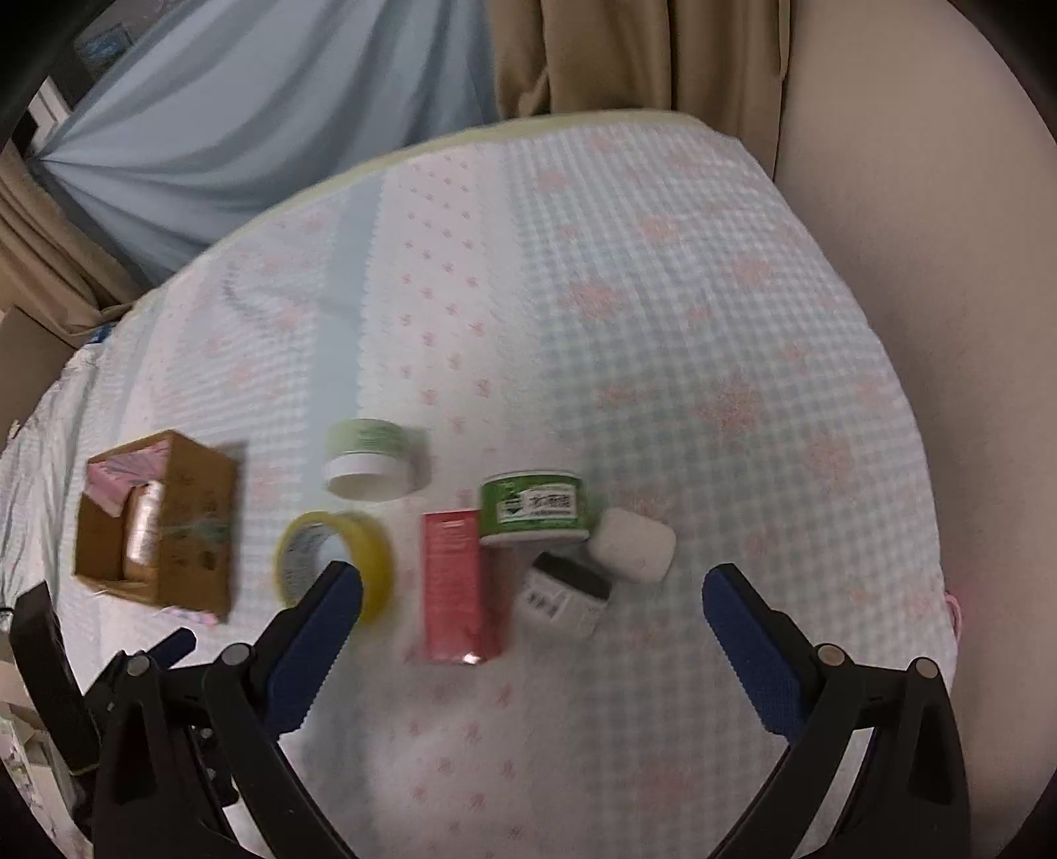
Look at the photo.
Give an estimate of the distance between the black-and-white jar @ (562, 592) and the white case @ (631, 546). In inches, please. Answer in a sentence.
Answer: Going straight from the black-and-white jar to the white case covers 2.4 inches.
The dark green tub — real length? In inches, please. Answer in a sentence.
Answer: The estimated length of the dark green tub is 2.6 inches.
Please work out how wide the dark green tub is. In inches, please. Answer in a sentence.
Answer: The estimated width of the dark green tub is 1.6 inches.
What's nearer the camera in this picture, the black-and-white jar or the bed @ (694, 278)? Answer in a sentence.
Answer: Of the black-and-white jar and the bed, the one in front from the camera's view is the black-and-white jar.
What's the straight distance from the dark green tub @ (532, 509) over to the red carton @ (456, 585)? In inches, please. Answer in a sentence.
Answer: Taking depth into account, the dark green tub and the red carton are 2.9 inches apart.
